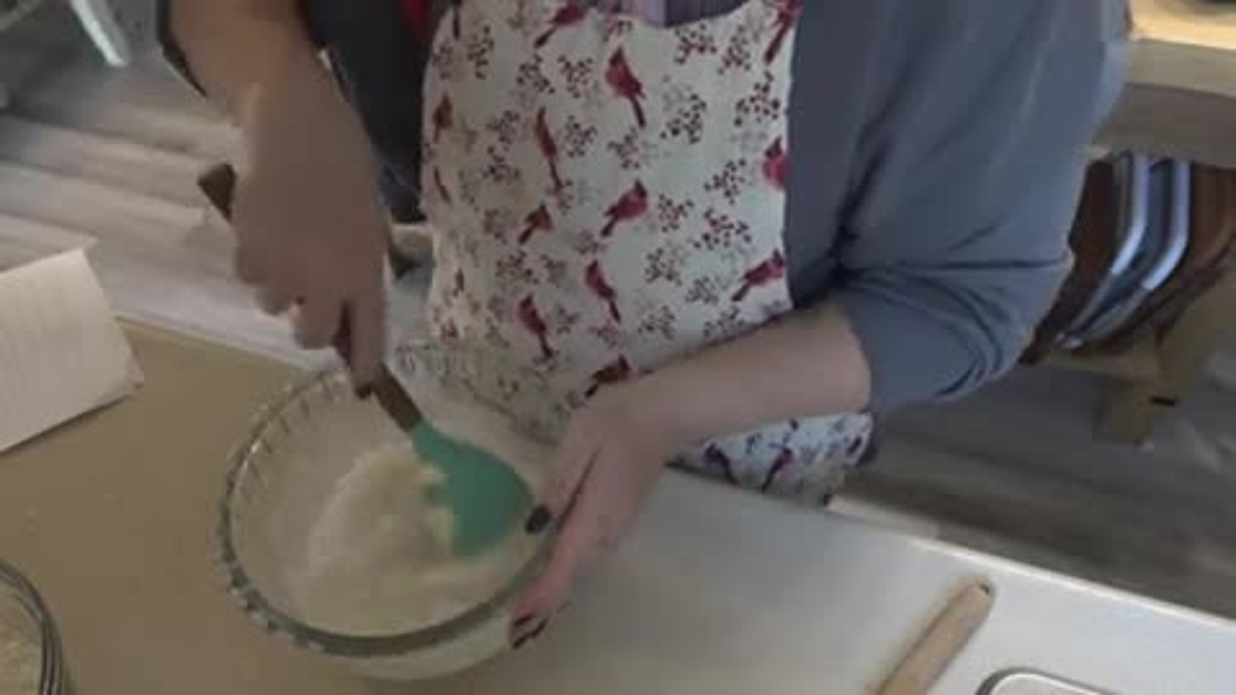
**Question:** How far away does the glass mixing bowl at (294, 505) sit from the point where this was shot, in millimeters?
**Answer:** 1245 mm

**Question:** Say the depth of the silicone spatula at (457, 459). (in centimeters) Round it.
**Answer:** 124 cm

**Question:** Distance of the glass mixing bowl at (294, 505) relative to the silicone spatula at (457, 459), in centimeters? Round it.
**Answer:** 9 cm

